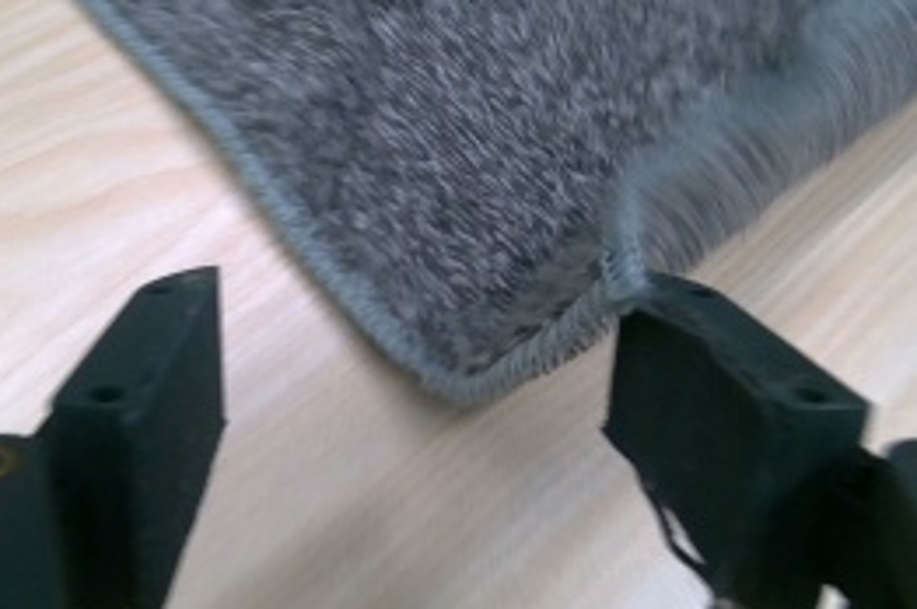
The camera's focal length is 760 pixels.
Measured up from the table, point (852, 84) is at 1.7 cm.
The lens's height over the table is 13.7 cm.
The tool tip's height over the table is 3.8 cm.
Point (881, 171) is 0.0 cm above the table.
